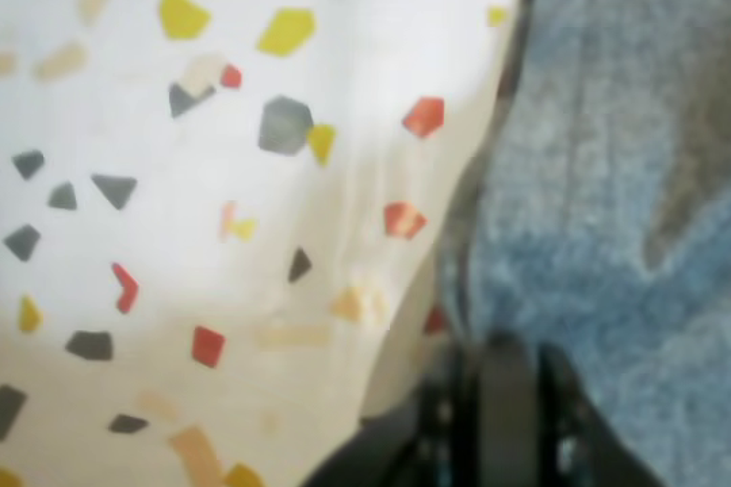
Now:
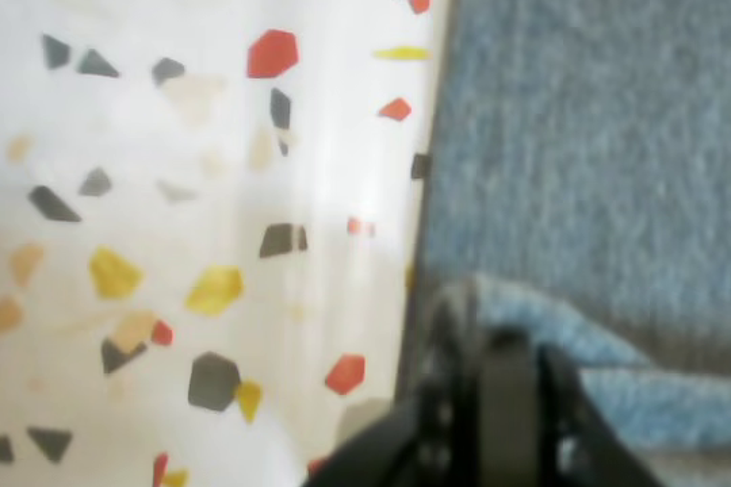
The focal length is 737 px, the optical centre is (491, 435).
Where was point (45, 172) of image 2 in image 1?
out of view
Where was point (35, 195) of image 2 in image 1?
out of view
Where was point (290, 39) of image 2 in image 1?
out of view
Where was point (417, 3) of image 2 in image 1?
out of view
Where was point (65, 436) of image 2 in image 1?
[130, 180]
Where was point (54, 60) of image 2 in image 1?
out of view
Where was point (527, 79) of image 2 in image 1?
out of view
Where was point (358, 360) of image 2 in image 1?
[435, 96]
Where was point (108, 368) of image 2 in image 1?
[175, 110]
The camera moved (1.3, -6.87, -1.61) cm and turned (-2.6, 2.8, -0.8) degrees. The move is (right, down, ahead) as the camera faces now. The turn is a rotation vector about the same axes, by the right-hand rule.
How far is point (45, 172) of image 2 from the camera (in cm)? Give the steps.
Same point in image 1: out of view, so can't triangulate
Estimated depth: about 17.9 cm
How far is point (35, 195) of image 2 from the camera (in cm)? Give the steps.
Same point in image 1: out of view, so can't triangulate
Estimated depth: about 17.9 cm
